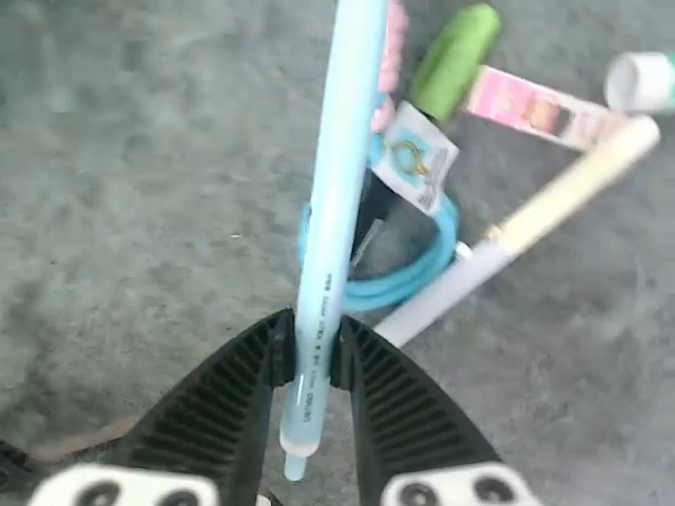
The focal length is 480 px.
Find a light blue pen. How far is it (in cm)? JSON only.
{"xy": [340, 200], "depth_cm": 11.6}
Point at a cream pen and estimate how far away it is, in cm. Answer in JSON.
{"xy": [539, 217], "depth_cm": 17.1}
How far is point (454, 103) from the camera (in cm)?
17.5
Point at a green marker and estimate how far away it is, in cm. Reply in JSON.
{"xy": [455, 54], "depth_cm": 16.4}
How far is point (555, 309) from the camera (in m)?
0.199
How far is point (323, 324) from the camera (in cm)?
12.7
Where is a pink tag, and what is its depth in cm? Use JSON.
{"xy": [528, 105], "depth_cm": 16.7}
